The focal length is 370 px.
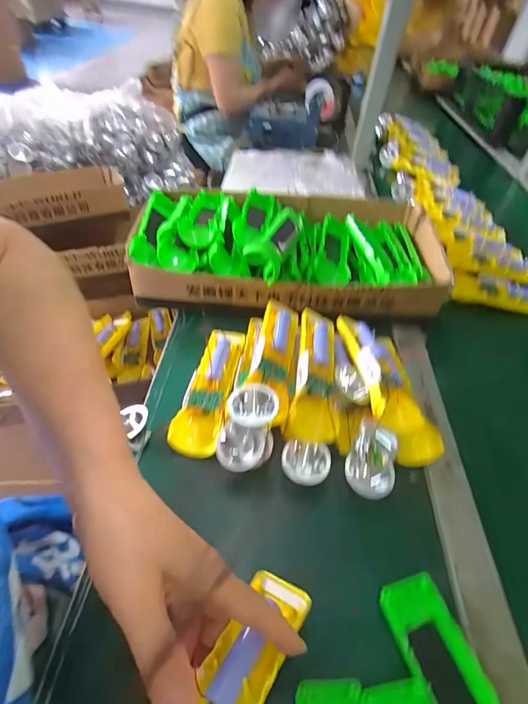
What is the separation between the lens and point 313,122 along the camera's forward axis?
3.189 feet

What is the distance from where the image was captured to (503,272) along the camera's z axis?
24.57 inches

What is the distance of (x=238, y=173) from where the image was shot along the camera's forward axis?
3.492ft

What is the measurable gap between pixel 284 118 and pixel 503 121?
707mm

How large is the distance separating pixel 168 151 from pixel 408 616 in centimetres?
111.3

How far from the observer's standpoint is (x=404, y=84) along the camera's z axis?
1.876 m

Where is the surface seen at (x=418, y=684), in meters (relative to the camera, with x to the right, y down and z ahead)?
(0.103, 0.221, 0.246)

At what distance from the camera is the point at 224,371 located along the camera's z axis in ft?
1.342

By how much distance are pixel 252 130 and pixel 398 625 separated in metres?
1.091

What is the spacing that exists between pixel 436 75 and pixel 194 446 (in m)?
2.005

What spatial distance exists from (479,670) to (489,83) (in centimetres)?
206.6

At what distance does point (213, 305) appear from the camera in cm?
49.1

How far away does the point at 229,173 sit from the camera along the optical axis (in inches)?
42.65

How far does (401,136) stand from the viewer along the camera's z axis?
108.4 cm

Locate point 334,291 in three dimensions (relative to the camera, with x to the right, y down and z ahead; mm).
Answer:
(88, -75, 459)

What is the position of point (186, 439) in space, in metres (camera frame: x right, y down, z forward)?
(-0.075, 0.085, 0.360)

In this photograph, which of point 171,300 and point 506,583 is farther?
point 506,583

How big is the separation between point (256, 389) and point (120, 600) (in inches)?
7.50

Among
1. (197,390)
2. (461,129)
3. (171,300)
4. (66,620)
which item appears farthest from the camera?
(461,129)

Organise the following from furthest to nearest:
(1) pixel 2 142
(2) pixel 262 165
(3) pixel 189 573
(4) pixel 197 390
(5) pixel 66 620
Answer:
(2) pixel 262 165 > (1) pixel 2 142 > (4) pixel 197 390 > (5) pixel 66 620 > (3) pixel 189 573

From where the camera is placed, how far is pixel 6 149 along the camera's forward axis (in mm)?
813

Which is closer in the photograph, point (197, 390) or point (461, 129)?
point (197, 390)

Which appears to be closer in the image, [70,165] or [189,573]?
[189,573]
